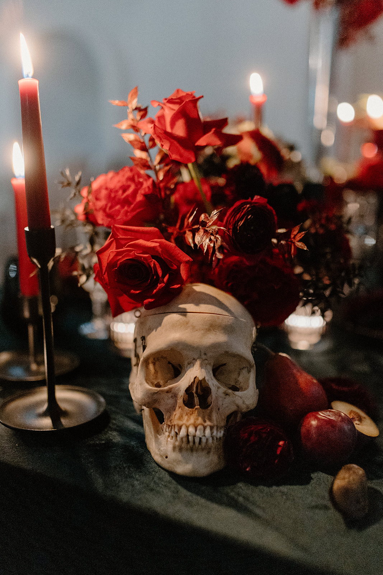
The human skull @ (193, 376) is how far from the candlestick stem @ (44, 260)? [meters] Digits only. -> 0.187
Longest side of the human skull — how long? [meters] Digits only. -> 0.187
Measured side to side, is the human skull larger than 0.3m? -> no
Tell me how wide the red taper candle @ (34, 148) is. [meters] Digits only. -> 0.018
real length of the candlestick stem @ (44, 260)? [meters] Digits only. -> 0.202
